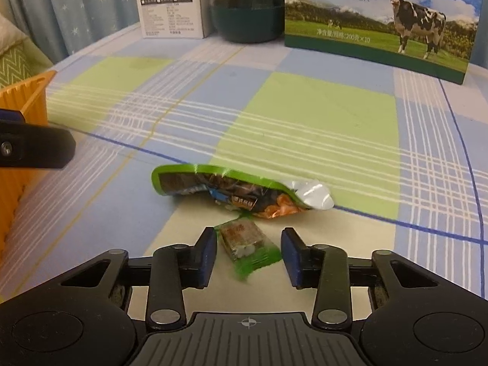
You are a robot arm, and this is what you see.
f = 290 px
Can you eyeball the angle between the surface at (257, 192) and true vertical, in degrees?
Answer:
about 29°
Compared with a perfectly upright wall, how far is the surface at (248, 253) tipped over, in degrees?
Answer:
about 36°
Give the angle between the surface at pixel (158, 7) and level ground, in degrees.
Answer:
about 87°
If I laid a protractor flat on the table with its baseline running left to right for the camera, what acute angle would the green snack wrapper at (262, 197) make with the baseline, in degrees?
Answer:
about 9°
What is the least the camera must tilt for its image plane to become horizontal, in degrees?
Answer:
about 42°
